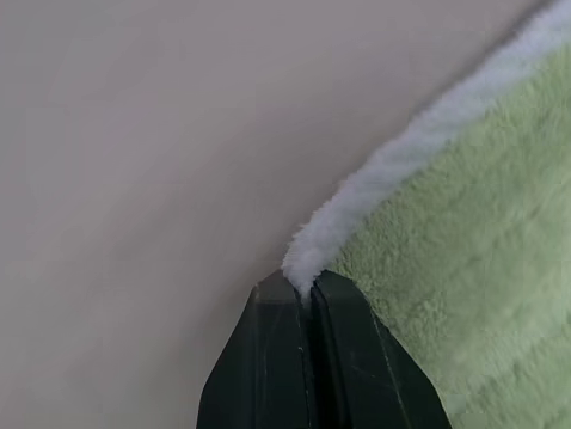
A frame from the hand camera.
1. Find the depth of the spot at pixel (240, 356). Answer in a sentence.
In this image, the depth of the spot at pixel (240, 356) is roughly 7 centimetres.
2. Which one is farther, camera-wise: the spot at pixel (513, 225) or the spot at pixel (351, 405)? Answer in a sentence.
Checking the spot at pixel (513, 225) against the spot at pixel (351, 405), the farther from the camera turns out to be the spot at pixel (513, 225).
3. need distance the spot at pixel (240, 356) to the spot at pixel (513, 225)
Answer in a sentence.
The distance of the spot at pixel (240, 356) from the spot at pixel (513, 225) is about 6 centimetres.
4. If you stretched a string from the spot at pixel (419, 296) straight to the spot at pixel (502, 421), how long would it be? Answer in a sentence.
Going straight from the spot at pixel (419, 296) to the spot at pixel (502, 421) covers 3 centimetres.
